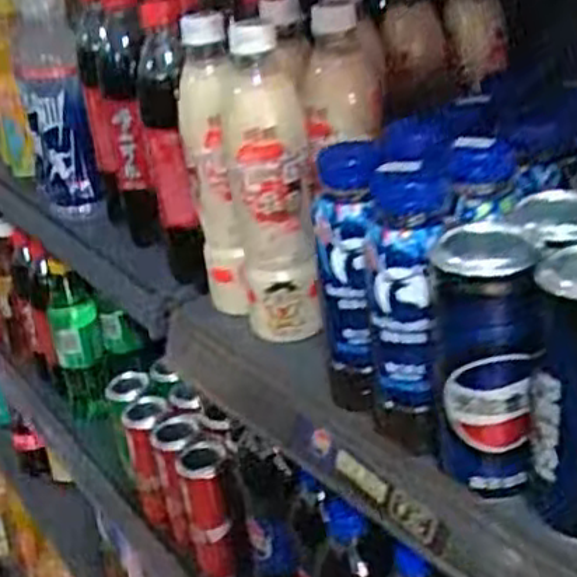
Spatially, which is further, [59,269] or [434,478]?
[59,269]

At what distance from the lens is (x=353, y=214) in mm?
525

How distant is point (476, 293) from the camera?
44.7 cm

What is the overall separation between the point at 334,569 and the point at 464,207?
374 millimetres

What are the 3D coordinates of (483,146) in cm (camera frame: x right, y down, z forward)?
(11.0, -8.0, 51.7)

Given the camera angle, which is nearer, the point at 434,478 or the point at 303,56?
the point at 434,478

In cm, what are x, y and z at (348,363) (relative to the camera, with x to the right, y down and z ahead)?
(3.7, 4.7, 57.7)

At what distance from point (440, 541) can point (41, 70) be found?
0.63m

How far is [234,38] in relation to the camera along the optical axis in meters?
0.60

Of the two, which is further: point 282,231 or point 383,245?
point 282,231

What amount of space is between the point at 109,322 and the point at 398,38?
0.58 m

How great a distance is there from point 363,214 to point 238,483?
414 millimetres

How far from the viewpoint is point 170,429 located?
938 millimetres

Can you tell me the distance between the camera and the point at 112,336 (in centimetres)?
119.2

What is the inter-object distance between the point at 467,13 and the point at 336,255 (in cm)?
33.2

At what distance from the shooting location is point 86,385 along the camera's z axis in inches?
48.10

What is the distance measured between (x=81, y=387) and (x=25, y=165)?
315 mm

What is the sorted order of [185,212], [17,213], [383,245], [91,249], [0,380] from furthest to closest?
[0,380]
[17,213]
[91,249]
[185,212]
[383,245]

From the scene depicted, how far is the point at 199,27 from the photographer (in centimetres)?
63.6

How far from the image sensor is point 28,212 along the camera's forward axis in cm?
100.9

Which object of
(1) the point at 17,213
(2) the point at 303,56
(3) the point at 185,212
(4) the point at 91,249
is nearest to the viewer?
(2) the point at 303,56

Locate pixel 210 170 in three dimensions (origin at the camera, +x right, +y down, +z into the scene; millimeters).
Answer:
(-56, -85, 661)

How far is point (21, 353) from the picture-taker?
132.3 centimetres
